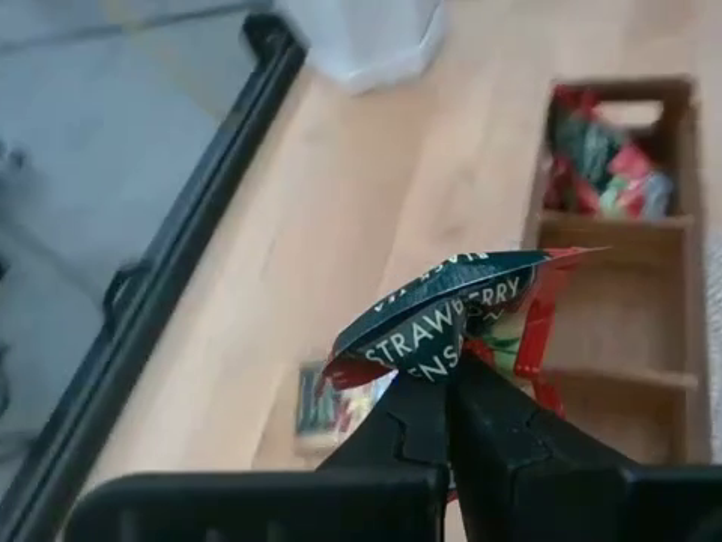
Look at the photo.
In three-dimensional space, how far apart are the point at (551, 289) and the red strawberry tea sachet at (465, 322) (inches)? About 1.0 inches
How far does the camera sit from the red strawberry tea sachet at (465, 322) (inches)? About 3.8 inches
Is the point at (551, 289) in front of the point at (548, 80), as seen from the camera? Yes
